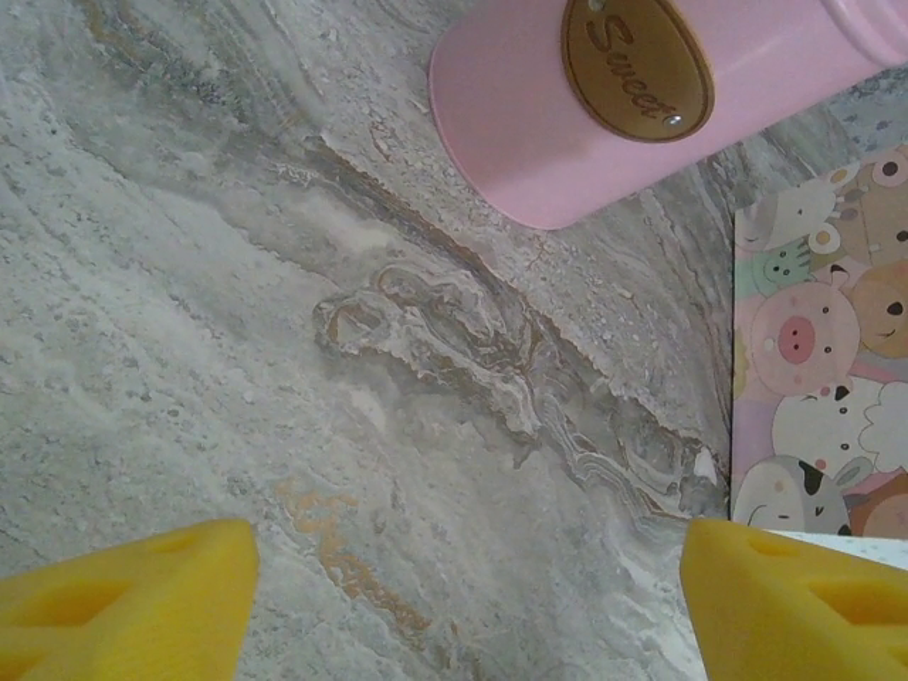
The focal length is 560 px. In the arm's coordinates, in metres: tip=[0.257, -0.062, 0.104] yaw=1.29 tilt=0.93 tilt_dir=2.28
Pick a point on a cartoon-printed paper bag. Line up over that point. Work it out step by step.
Cartoon-printed paper bag: pixel (820, 247)
Where the gripper would land: (282, 530)
Error right in the picture ≈ 0.278 m
Error up in the picture ≈ 0.151 m
Picture right, in the arm's axes = (cos(yaw), sin(yaw)) = (cos(1.29), sin(1.29)) = (0.277, 0.961)
Picture up, in the arm's axes = (-sin(yaw), cos(yaw)) = (-0.961, 0.277)
Move = error right × picture right + error up × picture up = 0.278 × (0.277, 0.961) + 0.151 × (-0.961, 0.277) = (-0.068, 0.309) m
Target = tip + move = (0.257, -0.062) + (-0.068, 0.309) = (0.189, 0.247) m
Distance to move = √((-0.068)² + 0.309²) = 0.316 m
Lined up before moving (within 0.02 m)? 0.316 ≥ 0.02, so no
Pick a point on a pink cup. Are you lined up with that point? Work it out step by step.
Pink cup: pixel (518, 134)
Where the gripper would land: (282, 530)
Error right in the picture ≈ 0.061 m
Error up in the picture ≈ 0.141 m
Picture right, in the arm's axes = (cos(yaw), sin(yaw)) = (cos(1.29), sin(1.29)) = (0.277, 0.961)
Picture up, in the arm's axes = (-sin(yaw), cos(yaw)) = (-0.961, 0.277)
Move = error right × picture right + error up × picture up = 0.061 × (0.277, 0.961) + 0.141 × (-0.961, 0.277) = (-0.119, 0.098) m
Target = tip + move = (0.257, -0.062) + (-0.119, 0.098) = (0.138, 0.036) m
Distance to move = √((-0.119)² + 0.098²) = 0.154 m
Lined up (within 0.02 m)? 0.154 ≥ 0.02, so no
